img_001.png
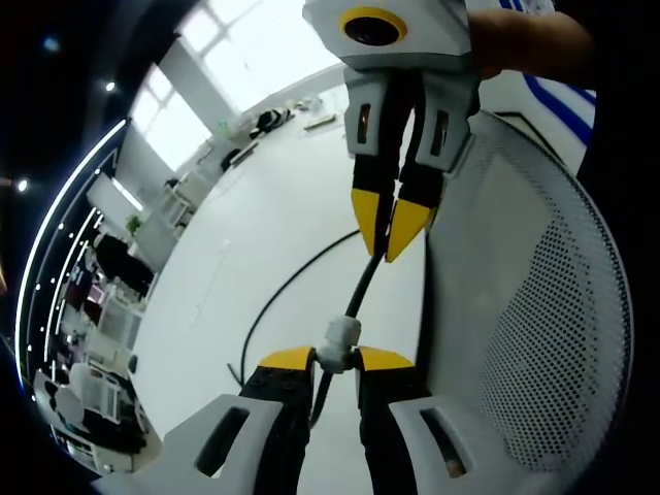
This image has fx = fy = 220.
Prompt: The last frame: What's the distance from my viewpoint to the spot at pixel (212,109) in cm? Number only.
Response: 217.4

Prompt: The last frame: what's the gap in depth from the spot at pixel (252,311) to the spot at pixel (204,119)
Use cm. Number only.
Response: 186.0

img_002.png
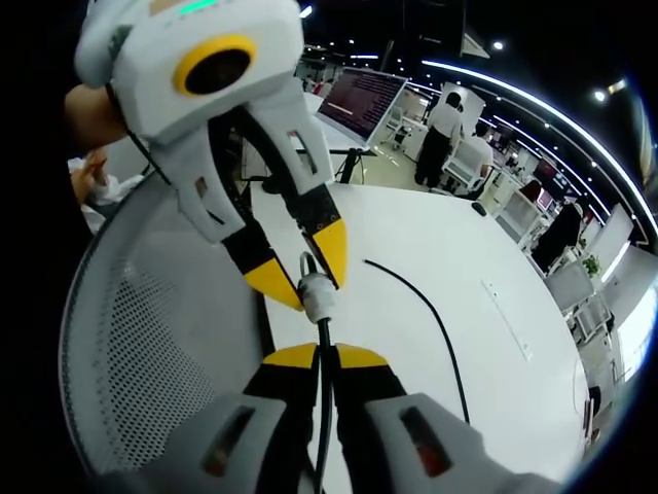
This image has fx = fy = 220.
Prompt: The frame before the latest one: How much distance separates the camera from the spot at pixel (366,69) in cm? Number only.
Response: 9.6

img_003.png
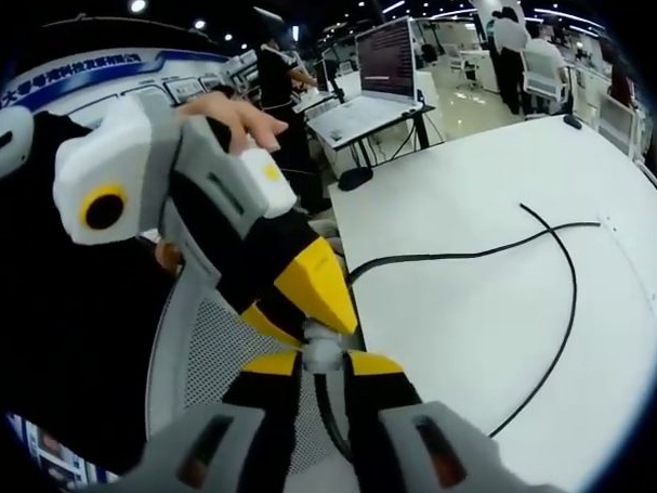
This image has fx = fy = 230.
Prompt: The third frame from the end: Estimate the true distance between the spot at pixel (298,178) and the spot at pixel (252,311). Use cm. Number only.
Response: 44.3

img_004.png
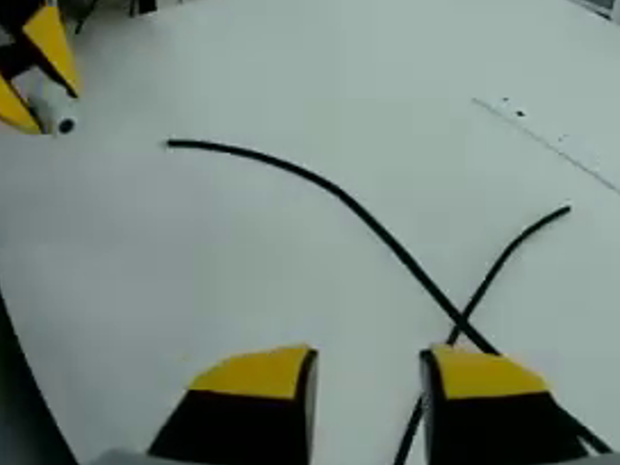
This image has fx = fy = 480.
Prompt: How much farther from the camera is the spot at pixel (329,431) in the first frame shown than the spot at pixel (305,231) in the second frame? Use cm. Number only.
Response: 11.3

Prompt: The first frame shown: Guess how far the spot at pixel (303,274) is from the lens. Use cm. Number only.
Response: 42.8

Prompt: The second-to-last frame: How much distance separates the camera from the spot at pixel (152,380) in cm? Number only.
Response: 12.1

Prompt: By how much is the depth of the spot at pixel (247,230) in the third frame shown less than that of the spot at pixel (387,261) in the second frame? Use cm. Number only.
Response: 37.4

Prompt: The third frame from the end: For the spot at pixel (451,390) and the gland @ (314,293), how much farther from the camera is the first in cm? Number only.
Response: 15.4

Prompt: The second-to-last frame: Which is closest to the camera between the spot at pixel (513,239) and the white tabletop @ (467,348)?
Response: white tabletop @ (467,348)

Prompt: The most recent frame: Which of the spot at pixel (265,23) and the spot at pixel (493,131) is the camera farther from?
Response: spot at pixel (265,23)

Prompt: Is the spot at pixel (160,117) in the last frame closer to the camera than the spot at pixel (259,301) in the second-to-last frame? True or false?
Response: False

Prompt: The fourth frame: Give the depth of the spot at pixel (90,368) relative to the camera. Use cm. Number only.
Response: 31.7

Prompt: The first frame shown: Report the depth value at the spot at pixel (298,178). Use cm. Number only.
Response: 67.8

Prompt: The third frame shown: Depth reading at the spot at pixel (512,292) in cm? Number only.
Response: 25.2

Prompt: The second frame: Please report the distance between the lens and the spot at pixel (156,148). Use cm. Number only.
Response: 6.2

